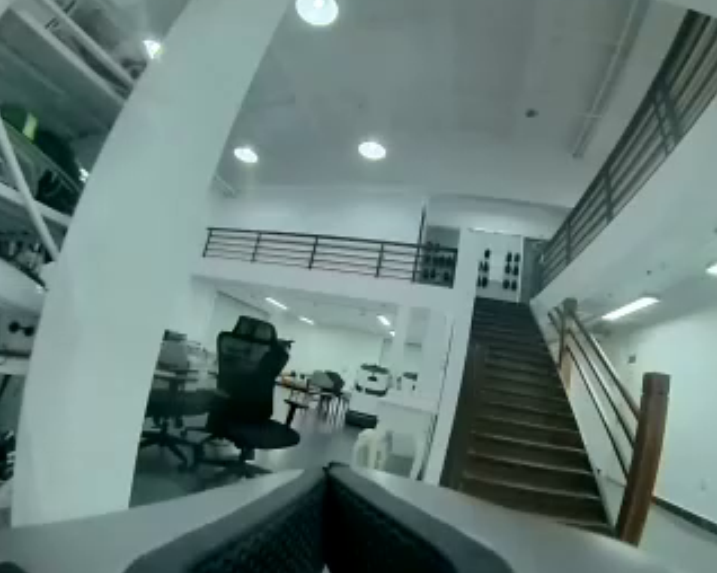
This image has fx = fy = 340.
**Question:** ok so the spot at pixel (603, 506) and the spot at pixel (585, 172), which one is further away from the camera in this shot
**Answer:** I'd go with the spot at pixel (585, 172).

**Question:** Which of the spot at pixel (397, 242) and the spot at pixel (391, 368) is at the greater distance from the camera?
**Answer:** It would be the spot at pixel (397, 242).

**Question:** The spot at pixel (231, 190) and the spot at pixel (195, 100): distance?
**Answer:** Straight line: 7.90m.

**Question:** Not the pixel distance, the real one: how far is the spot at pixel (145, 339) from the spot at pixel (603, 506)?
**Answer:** Roughly 3.19m in a straight line.

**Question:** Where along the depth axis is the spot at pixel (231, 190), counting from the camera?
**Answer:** Roughly 8.01m from the viewpoint.

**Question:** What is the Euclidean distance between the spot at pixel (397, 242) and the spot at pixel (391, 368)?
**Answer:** About 2.56m, straight-line.

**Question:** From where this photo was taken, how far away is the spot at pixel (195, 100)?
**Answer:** It's about 0.83m away.

